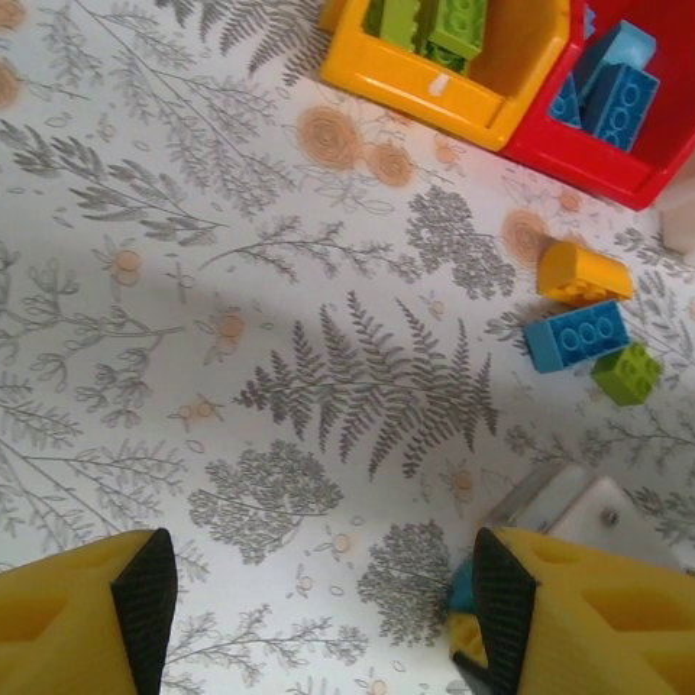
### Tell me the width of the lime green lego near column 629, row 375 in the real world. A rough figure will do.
4 centimeters.

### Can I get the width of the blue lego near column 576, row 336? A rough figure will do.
3 centimeters.

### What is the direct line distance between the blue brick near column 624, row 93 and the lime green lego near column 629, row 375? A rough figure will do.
19 centimeters.

